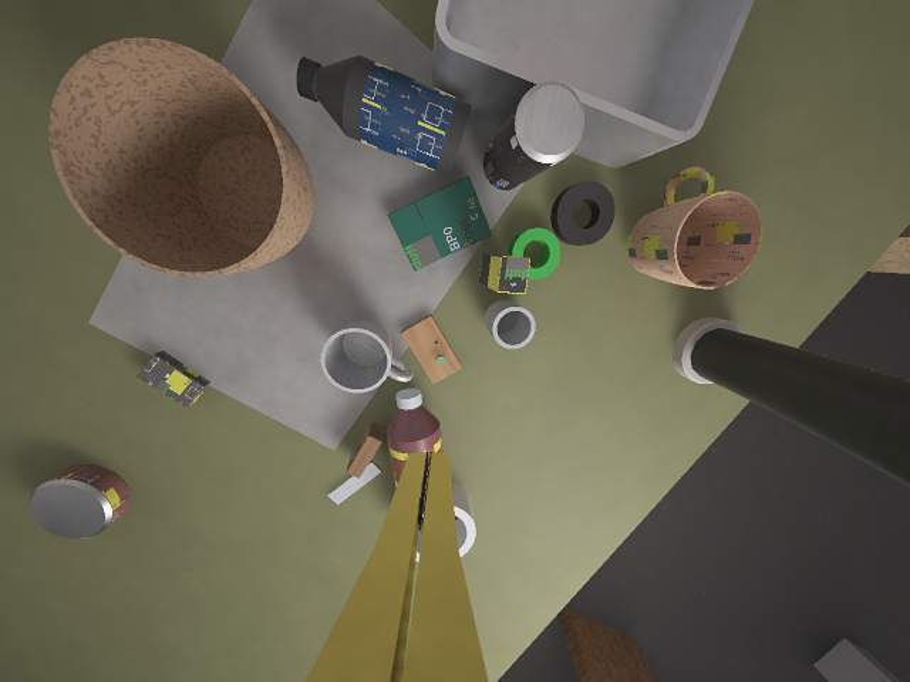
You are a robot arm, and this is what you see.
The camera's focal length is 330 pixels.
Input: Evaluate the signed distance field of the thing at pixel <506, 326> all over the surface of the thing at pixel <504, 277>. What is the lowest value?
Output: 2 cm.
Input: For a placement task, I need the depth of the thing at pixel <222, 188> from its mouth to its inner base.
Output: 12 cm.
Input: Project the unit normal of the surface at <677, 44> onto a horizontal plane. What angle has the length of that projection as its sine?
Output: 90°.
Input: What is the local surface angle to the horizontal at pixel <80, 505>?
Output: 0°.
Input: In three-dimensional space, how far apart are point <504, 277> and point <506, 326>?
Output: 12 cm.
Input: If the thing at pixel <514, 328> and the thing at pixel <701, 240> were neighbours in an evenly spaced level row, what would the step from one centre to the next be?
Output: 21 cm.
